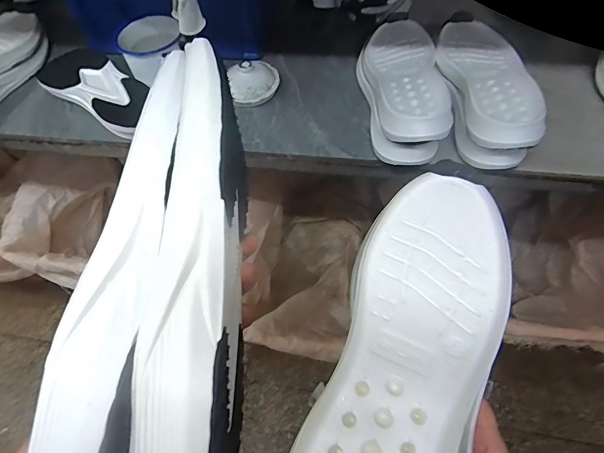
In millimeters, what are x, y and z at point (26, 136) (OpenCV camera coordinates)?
(-462, -151, 654)

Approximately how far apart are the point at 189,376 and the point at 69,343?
63 mm

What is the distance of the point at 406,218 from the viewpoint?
0.314 meters

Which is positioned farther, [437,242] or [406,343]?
[437,242]

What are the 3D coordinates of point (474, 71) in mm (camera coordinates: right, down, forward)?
(256, -231, 579)

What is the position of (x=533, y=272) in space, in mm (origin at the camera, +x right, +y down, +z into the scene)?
(732, 147, 1233)

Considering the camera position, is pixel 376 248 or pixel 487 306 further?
pixel 376 248

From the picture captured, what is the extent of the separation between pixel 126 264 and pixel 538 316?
1171mm

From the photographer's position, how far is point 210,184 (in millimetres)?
204

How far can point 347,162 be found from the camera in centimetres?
58.6

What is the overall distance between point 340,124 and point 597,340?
77.2cm

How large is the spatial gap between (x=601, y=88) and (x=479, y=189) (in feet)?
1.537

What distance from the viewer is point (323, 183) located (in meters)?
1.183

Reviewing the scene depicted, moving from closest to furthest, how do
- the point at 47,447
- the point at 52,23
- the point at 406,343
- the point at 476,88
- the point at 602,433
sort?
the point at 47,447, the point at 406,343, the point at 476,88, the point at 52,23, the point at 602,433

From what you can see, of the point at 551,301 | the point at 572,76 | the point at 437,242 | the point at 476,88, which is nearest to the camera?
the point at 437,242

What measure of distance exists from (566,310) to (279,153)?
971 millimetres

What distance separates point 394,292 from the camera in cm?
29.3

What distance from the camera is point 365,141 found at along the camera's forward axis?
1.924 ft

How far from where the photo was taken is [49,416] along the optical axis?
18.2 centimetres

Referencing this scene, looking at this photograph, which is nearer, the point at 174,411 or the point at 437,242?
the point at 174,411

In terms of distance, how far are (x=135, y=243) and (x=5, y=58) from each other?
0.686 m

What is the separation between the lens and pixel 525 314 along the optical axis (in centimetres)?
107.1

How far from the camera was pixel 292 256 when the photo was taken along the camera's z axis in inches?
49.19
